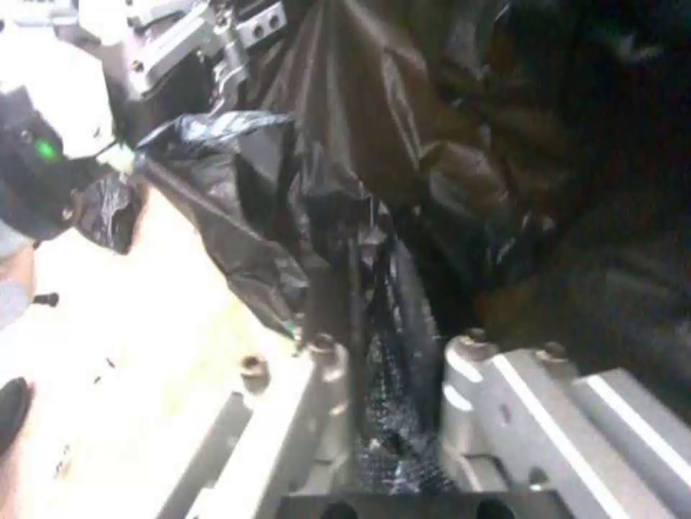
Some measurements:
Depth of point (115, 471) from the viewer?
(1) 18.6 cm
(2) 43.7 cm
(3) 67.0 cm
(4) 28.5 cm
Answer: (3)
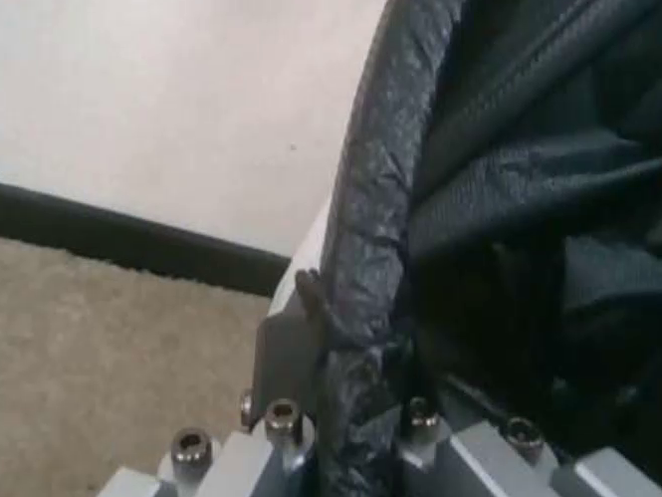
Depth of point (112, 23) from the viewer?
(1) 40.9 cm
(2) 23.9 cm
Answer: (1)
